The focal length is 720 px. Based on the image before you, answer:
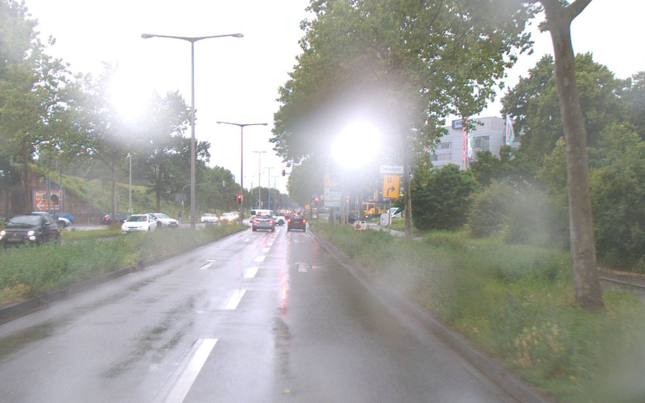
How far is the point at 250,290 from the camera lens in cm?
1458

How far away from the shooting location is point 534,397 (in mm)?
6033

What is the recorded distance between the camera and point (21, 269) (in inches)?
450

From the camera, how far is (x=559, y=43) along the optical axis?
10.1 meters

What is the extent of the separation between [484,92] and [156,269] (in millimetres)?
11812

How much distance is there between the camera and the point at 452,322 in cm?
956

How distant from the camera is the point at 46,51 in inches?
1468

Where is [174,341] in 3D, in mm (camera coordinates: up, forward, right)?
(-1600, 8572, -1780)

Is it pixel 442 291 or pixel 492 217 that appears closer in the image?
pixel 442 291

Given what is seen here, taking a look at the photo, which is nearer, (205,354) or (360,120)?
(205,354)

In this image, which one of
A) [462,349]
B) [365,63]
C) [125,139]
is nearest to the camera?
[462,349]

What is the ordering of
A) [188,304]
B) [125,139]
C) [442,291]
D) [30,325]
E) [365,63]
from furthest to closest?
[125,139] → [365,63] → [188,304] → [442,291] → [30,325]

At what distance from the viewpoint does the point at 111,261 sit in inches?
653

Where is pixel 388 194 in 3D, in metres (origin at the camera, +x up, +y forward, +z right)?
(0.20, 23.06, 2.13)

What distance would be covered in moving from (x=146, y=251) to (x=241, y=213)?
5464cm

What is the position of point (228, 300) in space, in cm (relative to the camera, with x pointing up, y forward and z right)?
(-168, 1267, -167)

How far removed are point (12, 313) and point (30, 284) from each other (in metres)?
1.18

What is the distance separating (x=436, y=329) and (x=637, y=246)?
13.5 m

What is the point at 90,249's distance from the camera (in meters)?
16.2

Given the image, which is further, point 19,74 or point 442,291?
point 19,74

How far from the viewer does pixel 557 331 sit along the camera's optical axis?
20.1 feet

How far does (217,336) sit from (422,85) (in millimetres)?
15002

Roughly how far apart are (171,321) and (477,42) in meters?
8.34
